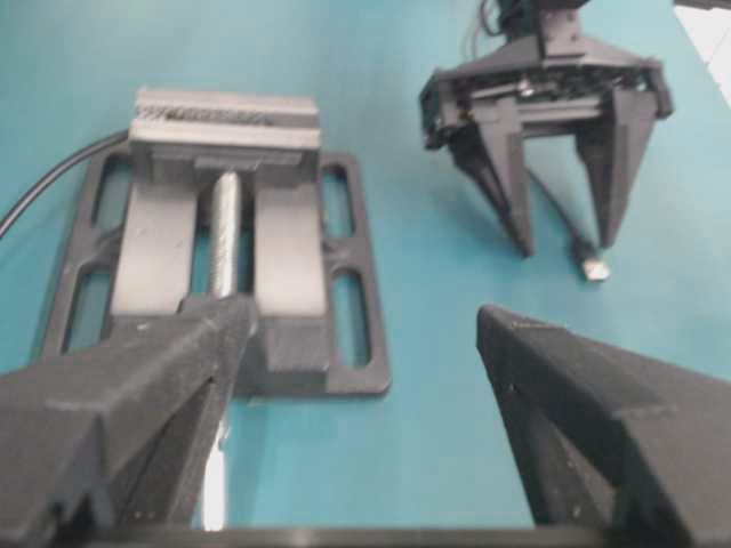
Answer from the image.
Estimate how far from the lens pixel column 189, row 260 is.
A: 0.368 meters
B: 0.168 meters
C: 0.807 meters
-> A
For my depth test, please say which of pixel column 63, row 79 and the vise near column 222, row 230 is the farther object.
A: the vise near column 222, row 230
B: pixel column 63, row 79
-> B
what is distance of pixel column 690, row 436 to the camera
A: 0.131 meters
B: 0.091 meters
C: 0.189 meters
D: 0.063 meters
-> B
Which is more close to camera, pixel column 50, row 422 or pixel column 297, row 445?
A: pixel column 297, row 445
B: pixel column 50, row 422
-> B
